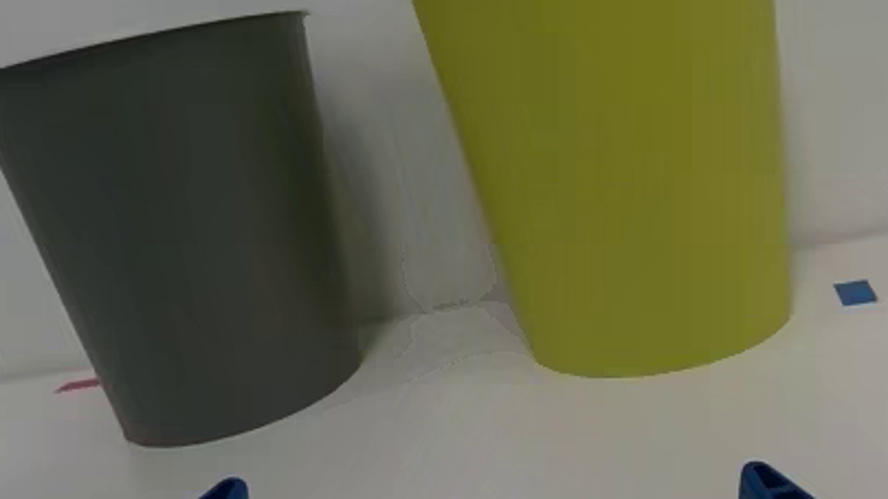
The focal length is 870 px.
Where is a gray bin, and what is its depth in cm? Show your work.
Position in the image: (179, 225)
Edges: (132, 38), (213, 439)
Apparent size = √((213 − 132)² + (439 − 38)²) = 409 px
True size ≈ 22.9 cm
Distance from the camera = focal length × true size / apparent size = 870 × 22.9 / 409 = 48.7 cm
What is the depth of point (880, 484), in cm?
31.6
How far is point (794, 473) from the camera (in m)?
0.337
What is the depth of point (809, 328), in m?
0.469
